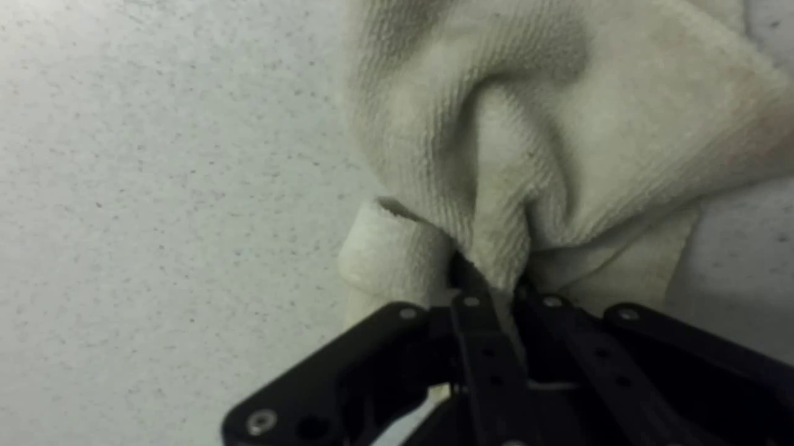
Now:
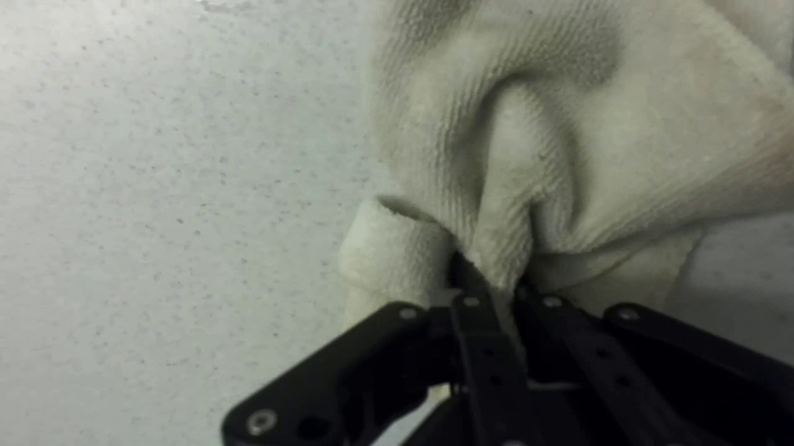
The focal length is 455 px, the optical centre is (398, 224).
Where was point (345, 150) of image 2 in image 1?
[258, 146]
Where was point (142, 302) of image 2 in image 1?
[65, 284]
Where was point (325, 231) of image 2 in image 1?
[240, 223]
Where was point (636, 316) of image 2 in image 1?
on the gripper
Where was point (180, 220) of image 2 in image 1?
[101, 206]
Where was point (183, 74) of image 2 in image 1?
[102, 62]
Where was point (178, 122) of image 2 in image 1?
[98, 108]
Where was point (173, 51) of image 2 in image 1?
[92, 38]
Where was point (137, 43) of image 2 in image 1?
[56, 27]
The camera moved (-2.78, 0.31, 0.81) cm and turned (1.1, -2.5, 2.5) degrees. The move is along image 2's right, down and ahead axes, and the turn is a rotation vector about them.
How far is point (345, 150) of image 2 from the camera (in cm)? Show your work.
Match in image 1: (258, 146)
Lens distortion: small
Corrected for the turn = (258, 146) rotated by (-1.1, 2.5, -2.5) degrees = (277, 162)
Disparity in x = 277 - 345 = -68 px
Pixels from centre = 277 - 398 = -121 px
Depth = (focal length × move right - pixels from centre × move ahead) / disparity = (455 × (-2.78) - (-121) × 0.81) / (-68) = (-1264.9 - (-98.01)) / (-68) = -1166.89 / (-68) = 17.2 cm
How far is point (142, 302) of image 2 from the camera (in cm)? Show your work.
Match in image 1: (65, 284)
Lens distortion: small
Corrected for the turn = (65, 284) rotated by (-1.1, 2.5, -2.5) degrees = (97, 305)
Disparity in x = 97 - 142 = -45 px
Pixels from centre = 97 - 398 = -301 px
Depth = (focal length × move right - pixels from centre × move ahead) / disparity = (455 × (-2.78) - (-301) × 0.81) / (-45) = (-1264.9 - (-243.81)) / (-45) = -1021.09 / (-45) = 22.7 cm
